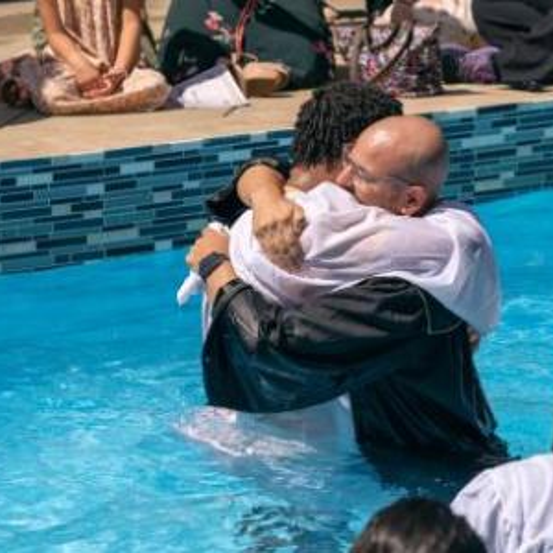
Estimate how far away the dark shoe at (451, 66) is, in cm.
1564.4
